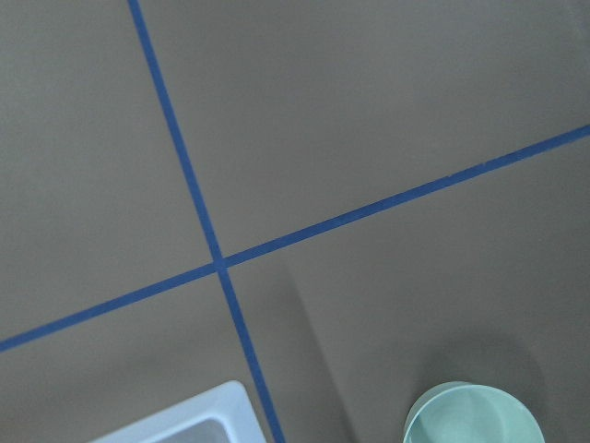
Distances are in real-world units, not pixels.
Point (213, 377) lies at a distance from point (213, 243) of about 0.126 m.
Point (90, 389) lies at a distance from point (150, 325) of about 0.083 m.
Point (457, 162) lies at a distance from point (340, 288) of about 0.162 m.
The z-distance from the camera to point (213, 243) is 0.408 m.
The range from the camera to point (457, 162) is 0.405 m.
From where the picture was taken, point (150, 325) is about 0.407 m away.
